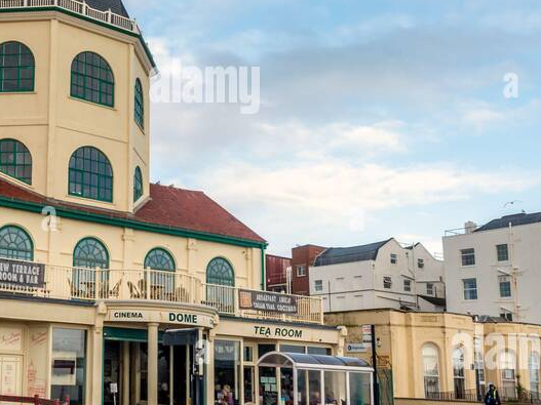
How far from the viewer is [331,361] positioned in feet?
82.1

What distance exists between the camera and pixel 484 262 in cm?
6587

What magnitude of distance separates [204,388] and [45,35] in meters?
13.0

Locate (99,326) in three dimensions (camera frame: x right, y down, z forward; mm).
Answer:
(-5152, 3707, 27508)

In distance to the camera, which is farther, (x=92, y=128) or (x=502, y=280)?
(x=502, y=280)

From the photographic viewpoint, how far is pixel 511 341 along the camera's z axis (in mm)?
47687

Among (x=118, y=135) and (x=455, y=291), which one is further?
(x=455, y=291)

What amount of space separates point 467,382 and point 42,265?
2565cm

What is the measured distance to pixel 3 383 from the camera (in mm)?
25541

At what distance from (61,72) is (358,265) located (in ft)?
138

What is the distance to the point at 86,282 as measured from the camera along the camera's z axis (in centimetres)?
2857

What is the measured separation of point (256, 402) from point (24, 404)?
12.4 metres

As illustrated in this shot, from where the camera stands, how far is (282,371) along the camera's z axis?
25.0 metres

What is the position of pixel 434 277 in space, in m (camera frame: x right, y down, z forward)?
(12.88, 5.84, 74.34)

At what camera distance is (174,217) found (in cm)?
3394

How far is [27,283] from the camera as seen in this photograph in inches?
997

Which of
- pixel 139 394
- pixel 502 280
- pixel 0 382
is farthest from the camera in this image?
pixel 502 280

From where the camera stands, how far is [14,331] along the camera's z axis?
2609 cm

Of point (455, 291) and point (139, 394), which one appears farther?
point (455, 291)

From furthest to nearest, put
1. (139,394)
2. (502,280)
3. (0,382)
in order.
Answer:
(502,280)
(139,394)
(0,382)

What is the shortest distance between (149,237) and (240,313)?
4090mm

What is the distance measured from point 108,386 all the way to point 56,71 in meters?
10.6

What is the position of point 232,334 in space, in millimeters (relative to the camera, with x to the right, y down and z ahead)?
(-1316, 4439, 31332)
